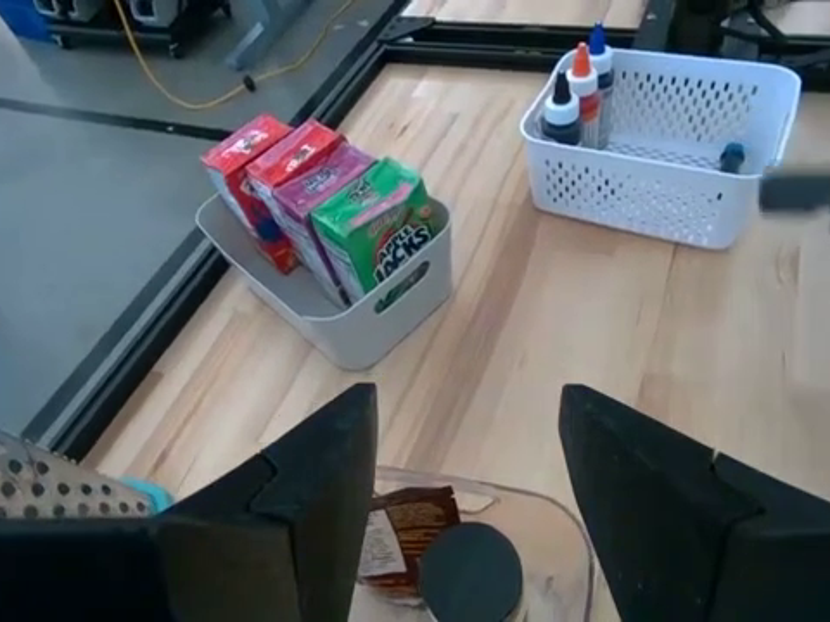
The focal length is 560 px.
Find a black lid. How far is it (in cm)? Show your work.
Location: (467, 571)
Edge pixels: (421, 571), (521, 571)
Span in pixels = 521 - 421 = 100 px
Physical span ~ 4.3 cm
Distance from the camera = focal length * physical span / span in pixels = 560 * 4.3 / 100 = 24.1 cm
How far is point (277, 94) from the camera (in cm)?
250.6
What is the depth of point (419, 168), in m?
0.598
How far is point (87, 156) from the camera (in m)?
2.438
